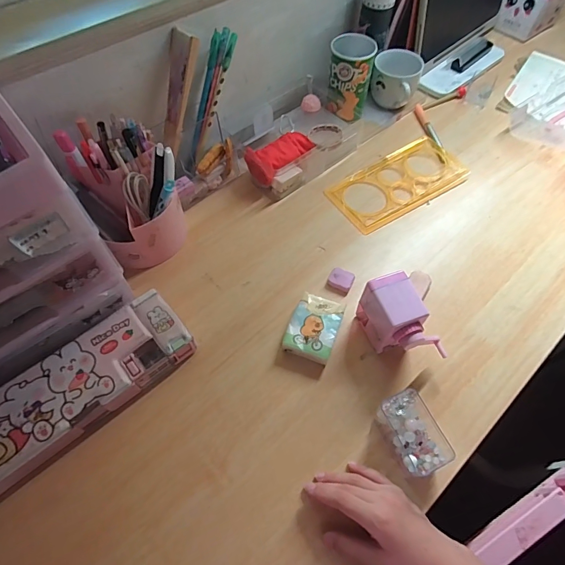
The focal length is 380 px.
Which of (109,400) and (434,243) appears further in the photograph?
(434,243)

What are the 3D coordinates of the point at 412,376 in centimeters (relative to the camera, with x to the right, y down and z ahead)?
(14.6, 10.6, 43.3)

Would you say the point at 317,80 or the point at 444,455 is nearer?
the point at 444,455

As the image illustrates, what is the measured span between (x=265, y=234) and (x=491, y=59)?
0.592 meters

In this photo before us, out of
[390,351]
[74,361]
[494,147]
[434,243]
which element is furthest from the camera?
[494,147]

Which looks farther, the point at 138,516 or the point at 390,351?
the point at 390,351

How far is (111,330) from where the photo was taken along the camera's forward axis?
0.423 meters

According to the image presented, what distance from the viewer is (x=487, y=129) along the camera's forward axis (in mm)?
648

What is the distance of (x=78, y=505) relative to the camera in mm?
369

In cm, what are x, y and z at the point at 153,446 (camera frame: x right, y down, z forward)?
(-13.3, 16.9, 39.6)

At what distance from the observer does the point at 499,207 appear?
0.566 meters

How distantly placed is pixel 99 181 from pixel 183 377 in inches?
9.91

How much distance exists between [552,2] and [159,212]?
2.969ft

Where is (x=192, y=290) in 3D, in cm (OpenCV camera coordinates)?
(-11.5, 1.0, 48.8)

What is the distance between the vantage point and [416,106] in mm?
673

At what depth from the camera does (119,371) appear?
40.0cm

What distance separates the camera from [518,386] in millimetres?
430

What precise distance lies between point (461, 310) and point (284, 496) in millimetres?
296

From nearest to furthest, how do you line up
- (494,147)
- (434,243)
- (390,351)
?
(390,351)
(434,243)
(494,147)

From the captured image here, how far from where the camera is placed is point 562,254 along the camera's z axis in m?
0.519

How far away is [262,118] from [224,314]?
0.342 m

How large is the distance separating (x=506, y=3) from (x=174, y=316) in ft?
3.010

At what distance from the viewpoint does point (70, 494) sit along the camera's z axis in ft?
1.228
